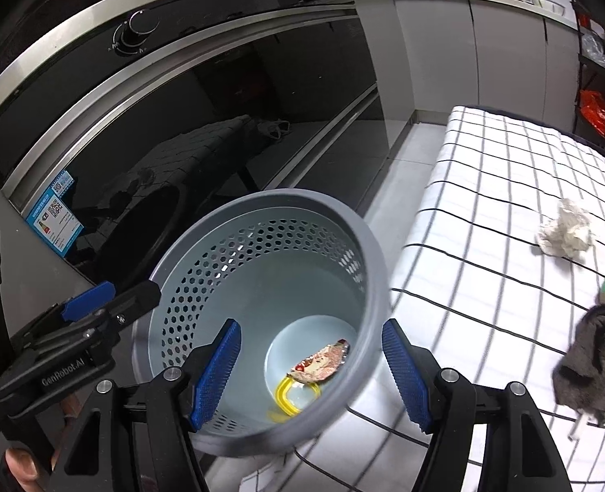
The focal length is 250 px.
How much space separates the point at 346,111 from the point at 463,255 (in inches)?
21.60

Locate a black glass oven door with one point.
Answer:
[228, 122]

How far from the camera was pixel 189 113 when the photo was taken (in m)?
0.28

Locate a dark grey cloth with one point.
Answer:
(596,367)

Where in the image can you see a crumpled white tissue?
(567, 230)

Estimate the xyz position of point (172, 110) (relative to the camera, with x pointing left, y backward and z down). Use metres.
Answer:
(0.167, -0.256, -0.176)

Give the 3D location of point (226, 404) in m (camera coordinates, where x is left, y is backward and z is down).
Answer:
(0.103, -0.273, 0.207)

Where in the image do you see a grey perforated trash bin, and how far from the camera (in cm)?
(373, 249), 18.6 cm

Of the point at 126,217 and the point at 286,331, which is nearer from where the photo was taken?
the point at 126,217

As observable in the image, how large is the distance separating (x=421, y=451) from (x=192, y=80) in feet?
1.46

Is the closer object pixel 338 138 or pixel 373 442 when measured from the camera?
pixel 373 442

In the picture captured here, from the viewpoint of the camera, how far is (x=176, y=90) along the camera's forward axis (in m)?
0.25

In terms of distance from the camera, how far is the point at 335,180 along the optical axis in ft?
2.04

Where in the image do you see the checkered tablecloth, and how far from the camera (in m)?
(494, 183), 0.216 m

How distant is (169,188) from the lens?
28.8 cm

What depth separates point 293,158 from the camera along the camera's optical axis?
18.56 inches

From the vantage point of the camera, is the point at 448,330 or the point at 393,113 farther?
the point at 393,113

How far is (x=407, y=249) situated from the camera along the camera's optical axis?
0.20m

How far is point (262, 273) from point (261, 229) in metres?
0.08

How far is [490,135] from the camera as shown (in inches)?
10.70

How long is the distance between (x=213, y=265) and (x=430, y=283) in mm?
268

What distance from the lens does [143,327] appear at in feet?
0.75

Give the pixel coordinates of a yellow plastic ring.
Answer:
(288,398)
